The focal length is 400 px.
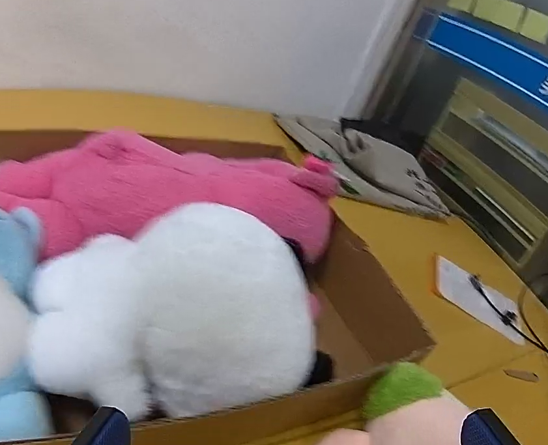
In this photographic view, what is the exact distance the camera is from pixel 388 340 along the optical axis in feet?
1.157

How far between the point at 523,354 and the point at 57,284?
600mm

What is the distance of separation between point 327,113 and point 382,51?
240 millimetres

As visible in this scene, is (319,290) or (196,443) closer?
(196,443)

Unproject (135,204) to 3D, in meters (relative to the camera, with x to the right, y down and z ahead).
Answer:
(-0.112, -0.017, 0.312)

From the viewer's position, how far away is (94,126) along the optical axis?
2.077 ft

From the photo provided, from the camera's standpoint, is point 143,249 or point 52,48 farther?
point 52,48

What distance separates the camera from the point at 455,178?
92.5 centimetres

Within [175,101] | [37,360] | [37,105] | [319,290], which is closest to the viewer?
[37,360]

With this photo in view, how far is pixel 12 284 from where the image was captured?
0.710ft

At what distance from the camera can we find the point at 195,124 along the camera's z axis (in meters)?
0.774

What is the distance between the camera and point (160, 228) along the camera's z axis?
0.242 m

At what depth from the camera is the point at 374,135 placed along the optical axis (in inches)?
36.93

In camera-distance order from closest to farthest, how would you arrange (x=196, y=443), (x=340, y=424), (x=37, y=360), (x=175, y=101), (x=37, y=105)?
(x=37, y=360) < (x=196, y=443) < (x=340, y=424) < (x=37, y=105) < (x=175, y=101)

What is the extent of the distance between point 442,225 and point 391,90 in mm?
477

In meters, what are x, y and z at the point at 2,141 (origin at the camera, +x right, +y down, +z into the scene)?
(-0.297, -0.104, 0.362)

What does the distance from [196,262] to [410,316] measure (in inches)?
8.18

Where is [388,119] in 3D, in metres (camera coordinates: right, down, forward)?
(0.328, -0.311, 1.117)

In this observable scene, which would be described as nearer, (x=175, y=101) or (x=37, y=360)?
(x=37, y=360)

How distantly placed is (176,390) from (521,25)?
1.012 meters

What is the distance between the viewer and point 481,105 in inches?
33.87

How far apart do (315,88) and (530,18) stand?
592 millimetres

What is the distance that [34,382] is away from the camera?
0.618 ft
